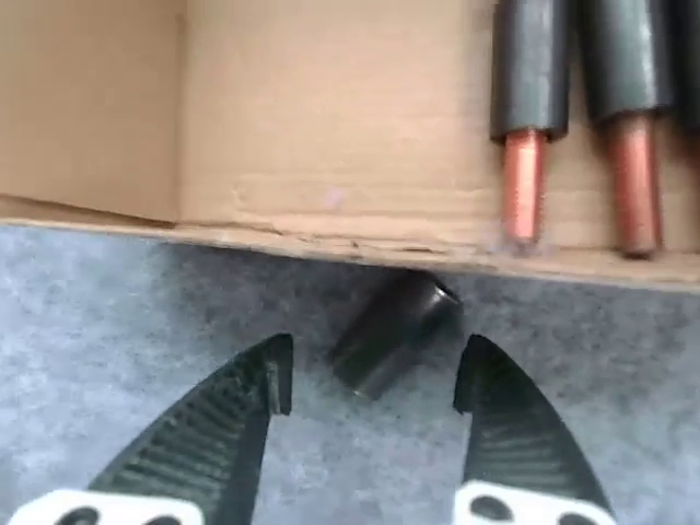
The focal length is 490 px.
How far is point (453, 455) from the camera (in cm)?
13.8
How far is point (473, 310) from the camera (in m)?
0.14
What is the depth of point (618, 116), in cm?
12.0
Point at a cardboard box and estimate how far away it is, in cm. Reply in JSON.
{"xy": [329, 209], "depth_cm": 14.8}
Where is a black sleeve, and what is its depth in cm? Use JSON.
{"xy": [397, 326], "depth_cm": 13.7}
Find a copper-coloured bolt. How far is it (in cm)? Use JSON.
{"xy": [524, 175], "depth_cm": 12.5}
